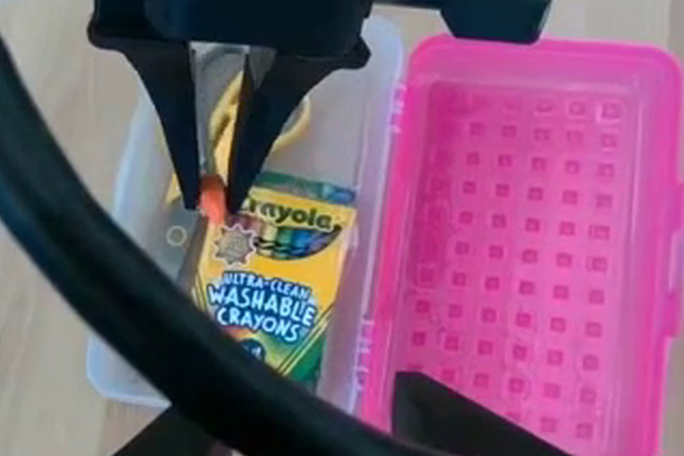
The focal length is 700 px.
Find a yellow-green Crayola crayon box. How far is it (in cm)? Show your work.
Pixel: (272, 257)
Opposite edges: (201, 258), (337, 289)
Size in the image = √((337 - 201)² + (289 - 258)²) = 139 px
Real size ≈ 7.0 cm
Depth = focal length × real size / size in the image = 700 × 7.0 / 139 = 35.3 cm
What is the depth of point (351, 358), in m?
0.342
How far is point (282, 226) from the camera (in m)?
0.350
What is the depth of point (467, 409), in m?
0.087
